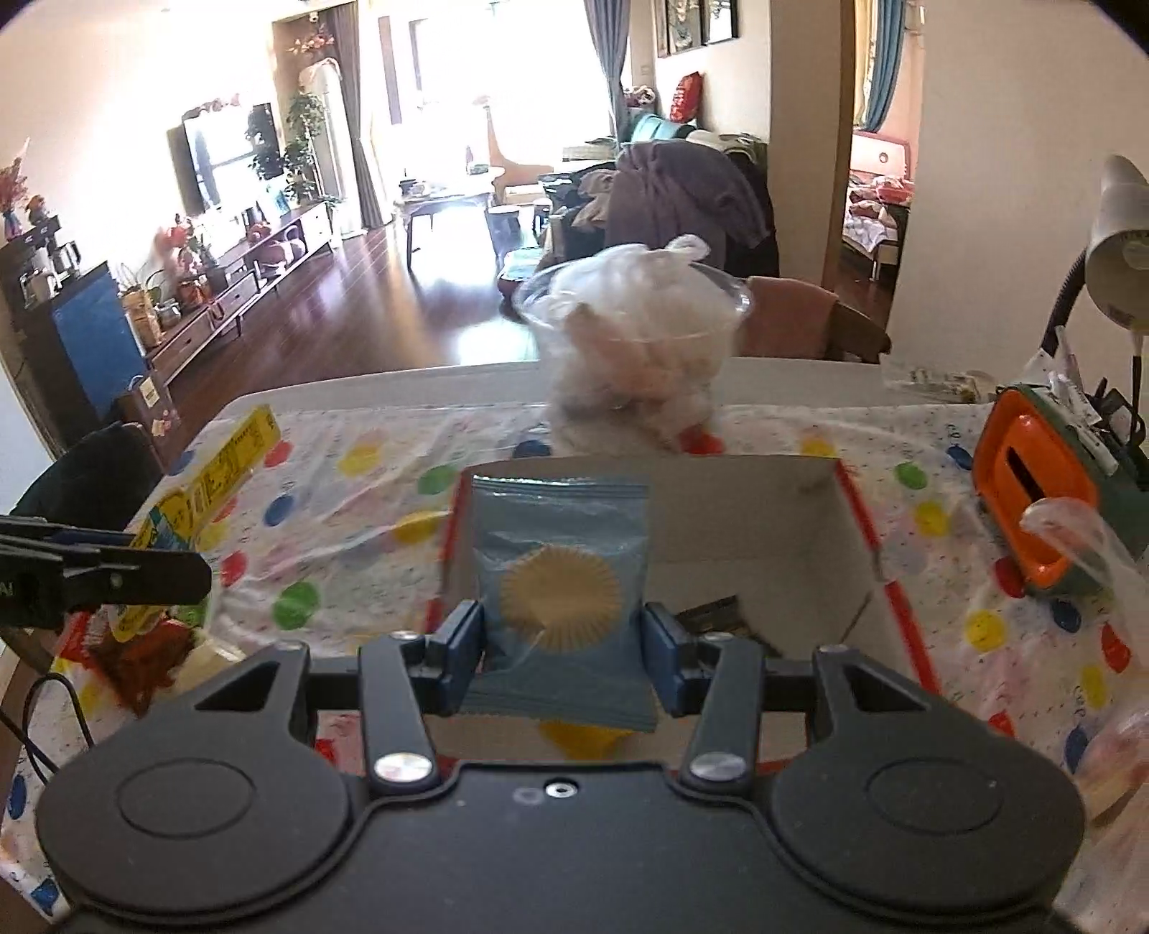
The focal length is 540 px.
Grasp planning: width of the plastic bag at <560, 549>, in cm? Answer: 4.2 centimeters
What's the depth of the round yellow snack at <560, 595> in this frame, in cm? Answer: 14.0 centimeters
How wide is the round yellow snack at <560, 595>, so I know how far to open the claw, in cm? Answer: 3.2 centimeters
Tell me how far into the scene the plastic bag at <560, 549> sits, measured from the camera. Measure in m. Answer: 0.149 meters
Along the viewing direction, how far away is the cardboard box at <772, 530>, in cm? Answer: 41.0 centimeters
